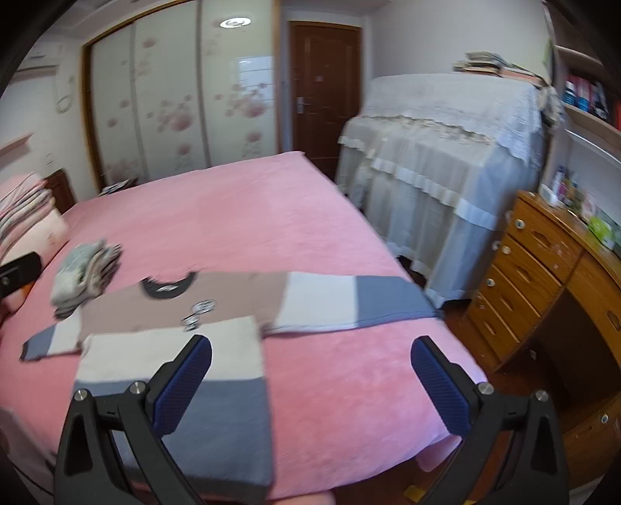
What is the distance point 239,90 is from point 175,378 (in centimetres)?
236.8

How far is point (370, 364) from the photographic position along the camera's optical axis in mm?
356

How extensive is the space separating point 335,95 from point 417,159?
6.812 ft

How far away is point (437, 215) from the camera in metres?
0.975

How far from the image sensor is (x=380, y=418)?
0.285 meters

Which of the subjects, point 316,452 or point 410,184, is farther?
point 410,184

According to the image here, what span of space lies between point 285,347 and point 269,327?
0.162ft

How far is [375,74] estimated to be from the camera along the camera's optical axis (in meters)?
2.020

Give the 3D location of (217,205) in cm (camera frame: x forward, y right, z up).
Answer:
(88.4, -37.3, 25.1)

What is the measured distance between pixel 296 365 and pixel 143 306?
1.271 feet

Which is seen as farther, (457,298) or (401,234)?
(401,234)

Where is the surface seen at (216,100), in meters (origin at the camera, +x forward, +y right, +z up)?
(1.658, -0.865, 1.537)

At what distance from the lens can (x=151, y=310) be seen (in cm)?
44.6

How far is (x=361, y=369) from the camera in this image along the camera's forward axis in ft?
1.155

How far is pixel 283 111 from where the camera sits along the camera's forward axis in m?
2.266

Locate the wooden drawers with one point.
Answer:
(532, 272)

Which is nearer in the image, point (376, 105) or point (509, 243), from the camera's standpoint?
point (509, 243)

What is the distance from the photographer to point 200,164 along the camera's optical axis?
78.84 inches
